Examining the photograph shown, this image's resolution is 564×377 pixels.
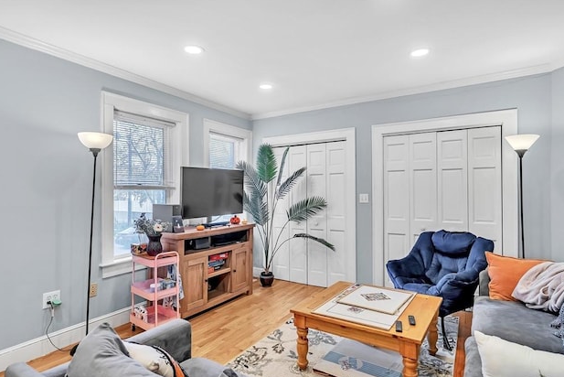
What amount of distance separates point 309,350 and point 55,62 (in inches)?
125

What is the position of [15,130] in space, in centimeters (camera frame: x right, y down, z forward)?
(-201, -44, 240)

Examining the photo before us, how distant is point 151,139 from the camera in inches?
139

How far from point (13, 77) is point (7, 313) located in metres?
1.76

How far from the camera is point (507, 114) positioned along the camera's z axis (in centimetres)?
326

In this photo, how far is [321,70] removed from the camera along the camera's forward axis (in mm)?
3151

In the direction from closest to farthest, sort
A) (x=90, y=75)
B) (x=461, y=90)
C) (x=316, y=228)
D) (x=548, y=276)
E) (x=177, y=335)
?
(x=177, y=335)
(x=548, y=276)
(x=90, y=75)
(x=461, y=90)
(x=316, y=228)

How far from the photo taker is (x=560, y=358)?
110 centimetres

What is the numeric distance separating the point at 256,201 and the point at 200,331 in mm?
1918

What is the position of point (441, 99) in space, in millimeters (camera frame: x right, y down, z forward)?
(1803, -1010, 3602)

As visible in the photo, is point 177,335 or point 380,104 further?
point 380,104

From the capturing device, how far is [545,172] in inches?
122

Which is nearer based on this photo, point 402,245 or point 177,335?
point 177,335

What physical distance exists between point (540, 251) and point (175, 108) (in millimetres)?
4133

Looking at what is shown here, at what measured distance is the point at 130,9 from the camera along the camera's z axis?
2.06 meters

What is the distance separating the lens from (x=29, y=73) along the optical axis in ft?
8.15

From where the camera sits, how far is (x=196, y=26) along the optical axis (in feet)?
7.53

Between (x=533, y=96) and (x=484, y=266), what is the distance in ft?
5.92

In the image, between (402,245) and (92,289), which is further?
(402,245)

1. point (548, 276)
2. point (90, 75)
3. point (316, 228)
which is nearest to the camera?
point (548, 276)

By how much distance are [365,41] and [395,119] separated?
1539mm

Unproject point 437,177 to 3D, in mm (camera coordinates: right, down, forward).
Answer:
(1778, -120, 3636)

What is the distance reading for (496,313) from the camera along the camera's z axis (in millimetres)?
2243
